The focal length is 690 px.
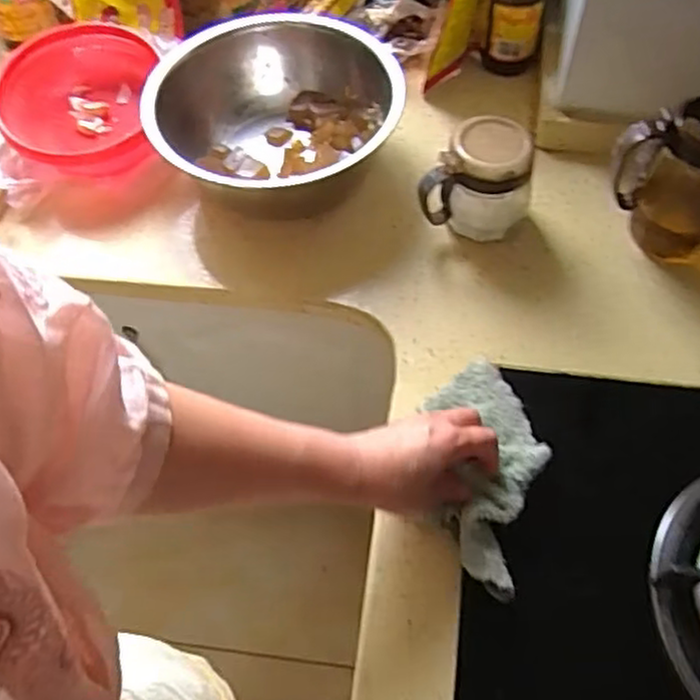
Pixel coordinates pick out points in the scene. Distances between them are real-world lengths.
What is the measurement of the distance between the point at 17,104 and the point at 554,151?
1.855 feet

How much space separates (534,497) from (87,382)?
0.71m

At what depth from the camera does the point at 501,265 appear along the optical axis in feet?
2.09

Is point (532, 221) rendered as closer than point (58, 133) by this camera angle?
Yes

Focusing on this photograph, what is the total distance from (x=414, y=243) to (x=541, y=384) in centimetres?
35.4

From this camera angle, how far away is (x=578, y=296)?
2.014 feet

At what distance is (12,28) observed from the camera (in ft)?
2.67

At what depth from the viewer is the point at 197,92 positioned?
706mm

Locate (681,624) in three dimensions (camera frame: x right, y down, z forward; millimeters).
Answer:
(230, 190, 476)

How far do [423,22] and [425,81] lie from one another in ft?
0.24

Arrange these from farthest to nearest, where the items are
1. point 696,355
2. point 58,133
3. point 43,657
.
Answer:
1. point 58,133
2. point 696,355
3. point 43,657

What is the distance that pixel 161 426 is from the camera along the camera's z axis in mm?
380

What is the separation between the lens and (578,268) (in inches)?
24.94

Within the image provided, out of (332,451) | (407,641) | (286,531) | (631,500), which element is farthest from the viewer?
(286,531)

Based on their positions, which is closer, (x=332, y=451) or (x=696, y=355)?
(x=332, y=451)

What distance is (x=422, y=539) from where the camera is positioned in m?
0.52

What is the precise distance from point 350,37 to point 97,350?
50.3 centimetres

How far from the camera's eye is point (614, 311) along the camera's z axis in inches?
23.67

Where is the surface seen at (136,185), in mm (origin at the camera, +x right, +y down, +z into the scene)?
(-217, -169, 713)

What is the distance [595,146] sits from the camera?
68.2cm

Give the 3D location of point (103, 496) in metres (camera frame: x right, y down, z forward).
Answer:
(-0.119, 0.071, 0.350)

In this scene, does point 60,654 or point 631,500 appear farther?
point 631,500

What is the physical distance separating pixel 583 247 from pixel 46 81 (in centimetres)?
60.3
